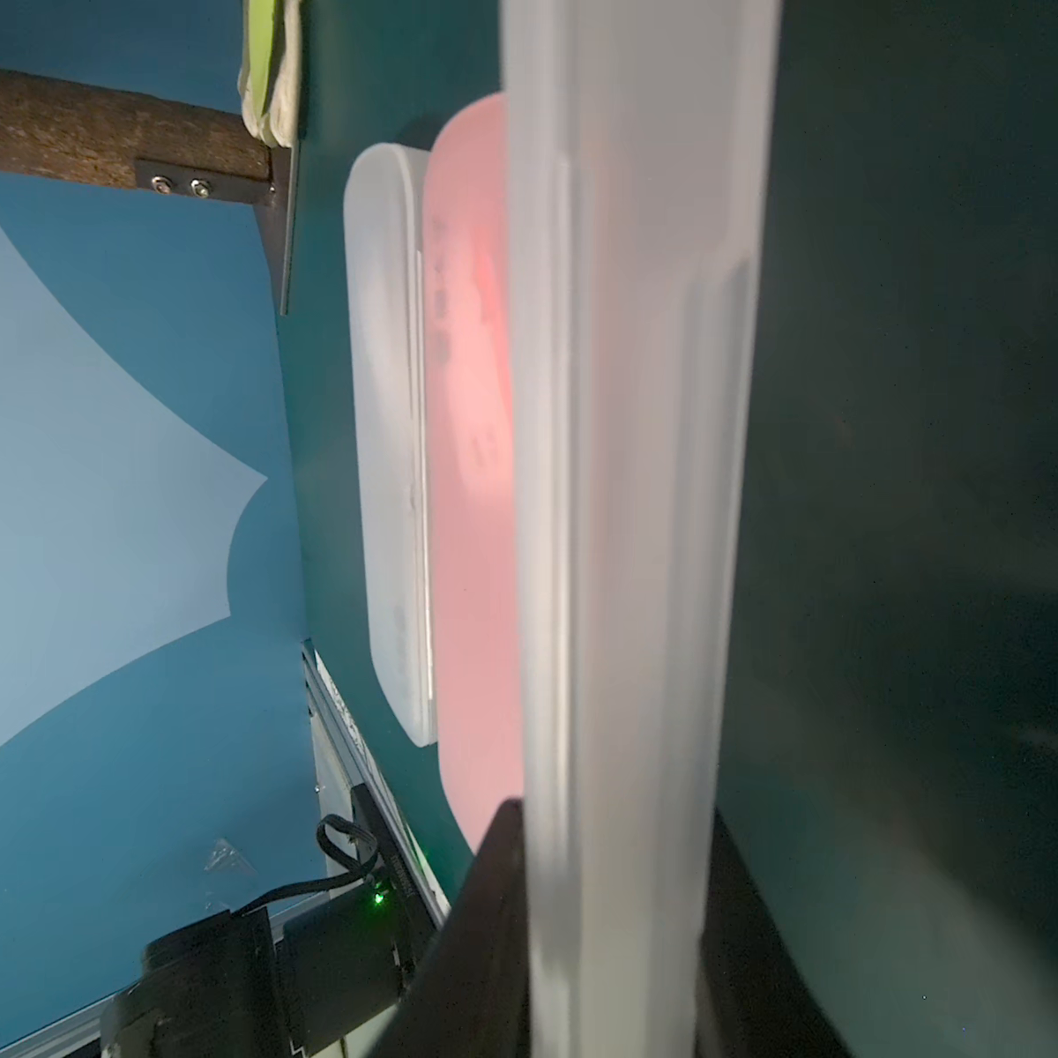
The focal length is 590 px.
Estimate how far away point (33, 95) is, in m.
0.312
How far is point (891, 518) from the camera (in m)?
0.086
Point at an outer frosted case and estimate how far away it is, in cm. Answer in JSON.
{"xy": [385, 412], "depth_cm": 22.0}
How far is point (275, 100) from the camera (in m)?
0.334
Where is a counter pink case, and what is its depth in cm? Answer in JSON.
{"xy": [471, 503], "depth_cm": 17.1}
